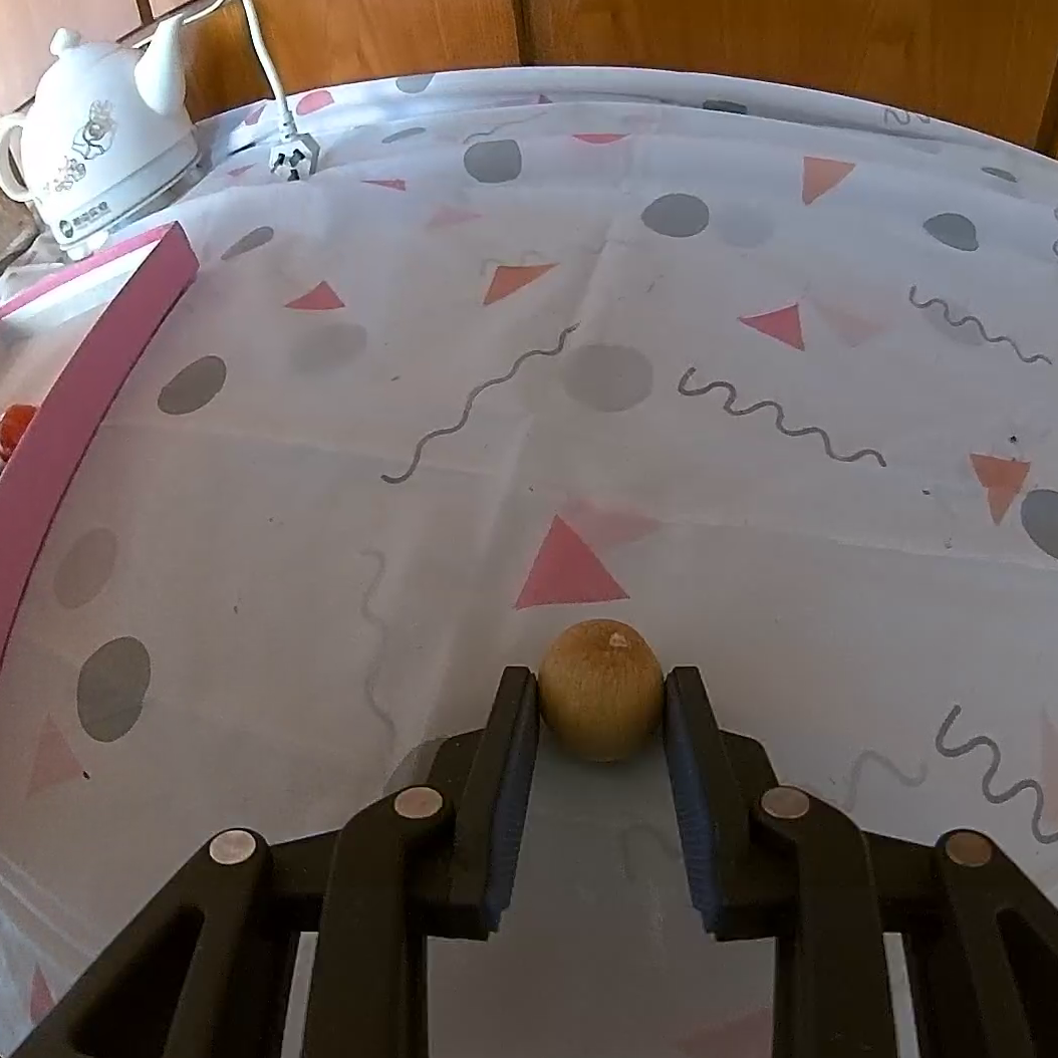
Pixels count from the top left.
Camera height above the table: 12.6 cm
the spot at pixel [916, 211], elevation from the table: 1.7 cm
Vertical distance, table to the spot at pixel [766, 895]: 4.6 cm
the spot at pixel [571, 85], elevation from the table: 2.3 cm
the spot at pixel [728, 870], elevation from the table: 4.4 cm
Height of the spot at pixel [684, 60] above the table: 4.2 cm
